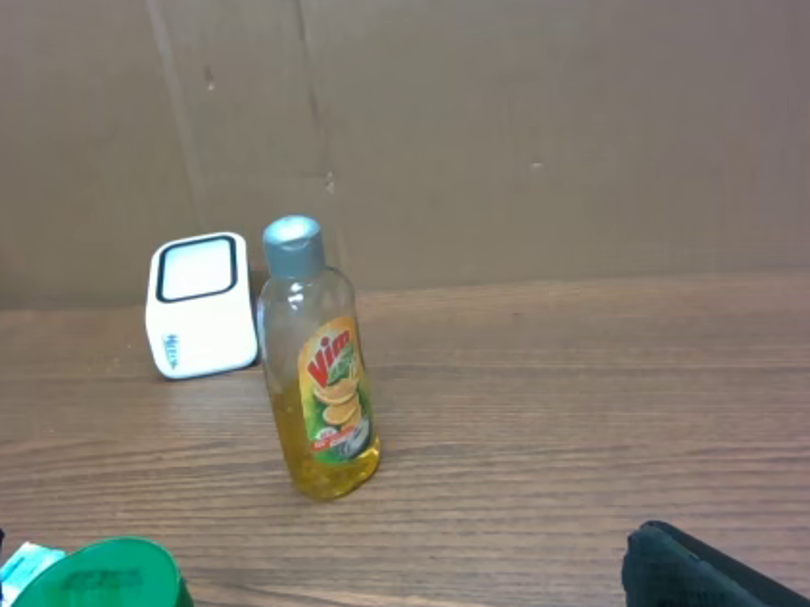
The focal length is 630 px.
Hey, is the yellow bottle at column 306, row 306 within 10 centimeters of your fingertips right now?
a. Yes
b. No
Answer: b
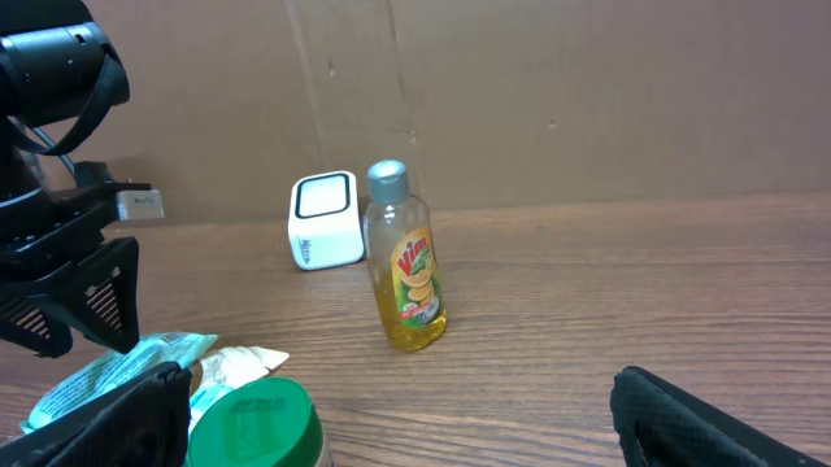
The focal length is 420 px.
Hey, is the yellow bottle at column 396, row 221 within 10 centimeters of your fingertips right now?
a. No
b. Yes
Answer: a
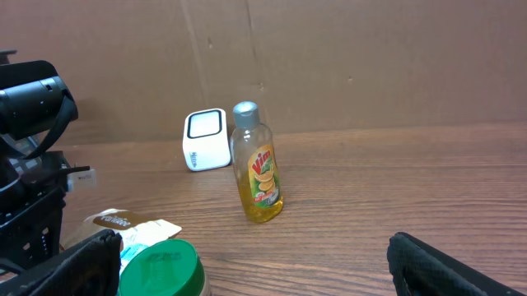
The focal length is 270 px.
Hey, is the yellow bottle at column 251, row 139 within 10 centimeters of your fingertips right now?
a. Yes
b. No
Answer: b
